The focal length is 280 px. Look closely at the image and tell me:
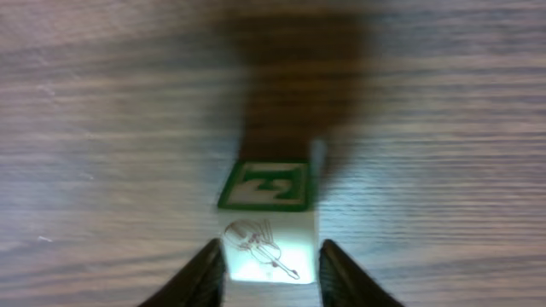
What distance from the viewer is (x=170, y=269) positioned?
0.463 ft

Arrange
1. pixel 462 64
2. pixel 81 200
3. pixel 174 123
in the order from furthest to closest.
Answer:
pixel 81 200, pixel 174 123, pixel 462 64

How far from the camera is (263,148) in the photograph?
10.2 cm

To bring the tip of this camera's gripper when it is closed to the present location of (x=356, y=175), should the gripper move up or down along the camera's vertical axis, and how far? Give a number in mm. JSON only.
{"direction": "up", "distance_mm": 26}

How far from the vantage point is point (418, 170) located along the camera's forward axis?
9.8cm

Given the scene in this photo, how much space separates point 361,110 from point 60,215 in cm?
14.4

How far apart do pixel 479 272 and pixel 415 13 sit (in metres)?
0.111

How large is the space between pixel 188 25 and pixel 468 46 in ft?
0.272

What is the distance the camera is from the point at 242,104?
0.312 ft

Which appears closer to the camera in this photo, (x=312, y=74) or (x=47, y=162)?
(x=312, y=74)

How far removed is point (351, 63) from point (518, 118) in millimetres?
56

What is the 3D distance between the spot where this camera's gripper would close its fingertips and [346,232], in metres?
0.038

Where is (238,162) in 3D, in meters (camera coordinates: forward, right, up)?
(0.106, -0.012, -0.004)

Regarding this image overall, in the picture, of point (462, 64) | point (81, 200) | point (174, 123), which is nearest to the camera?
point (462, 64)

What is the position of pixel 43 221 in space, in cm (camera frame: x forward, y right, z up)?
(13.5, -11.3, -3.4)

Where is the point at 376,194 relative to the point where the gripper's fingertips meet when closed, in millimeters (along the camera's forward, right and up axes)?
(11, 41, 19)

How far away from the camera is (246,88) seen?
9.2 cm

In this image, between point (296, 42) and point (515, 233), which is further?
point (515, 233)

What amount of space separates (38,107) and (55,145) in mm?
16

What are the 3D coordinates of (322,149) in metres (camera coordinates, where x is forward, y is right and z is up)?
(0.100, 0.018, 0.001)

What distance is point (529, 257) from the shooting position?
110 mm

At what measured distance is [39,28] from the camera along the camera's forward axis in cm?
9.1

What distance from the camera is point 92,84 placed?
9.8 centimetres

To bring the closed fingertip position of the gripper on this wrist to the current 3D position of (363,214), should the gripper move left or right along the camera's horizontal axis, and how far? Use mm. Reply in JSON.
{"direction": "right", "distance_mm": 37}

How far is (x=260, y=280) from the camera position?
8.6 centimetres

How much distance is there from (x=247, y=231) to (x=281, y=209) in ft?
0.040
